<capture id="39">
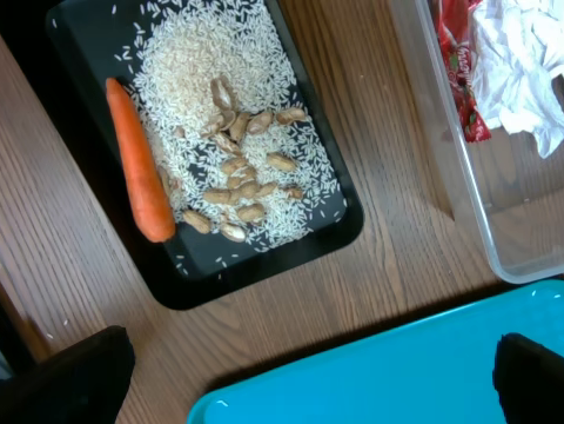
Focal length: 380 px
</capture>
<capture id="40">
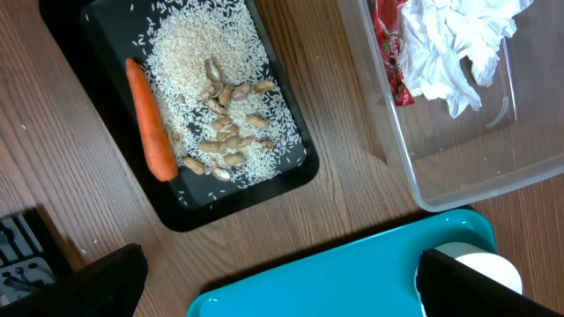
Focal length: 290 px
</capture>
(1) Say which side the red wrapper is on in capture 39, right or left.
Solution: right
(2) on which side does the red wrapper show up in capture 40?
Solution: right
